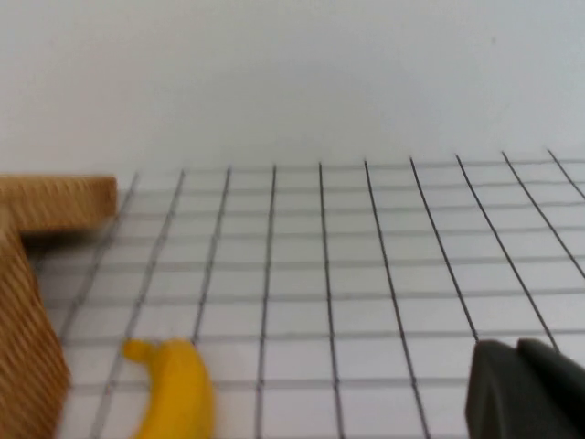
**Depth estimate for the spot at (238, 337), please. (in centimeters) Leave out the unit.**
46

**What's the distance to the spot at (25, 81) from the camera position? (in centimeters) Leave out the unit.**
58

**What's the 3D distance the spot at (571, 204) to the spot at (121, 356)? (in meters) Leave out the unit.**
0.48

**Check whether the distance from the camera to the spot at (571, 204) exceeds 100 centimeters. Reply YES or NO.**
NO.

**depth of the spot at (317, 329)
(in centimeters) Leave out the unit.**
46

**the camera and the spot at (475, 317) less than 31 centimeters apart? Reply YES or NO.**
NO.

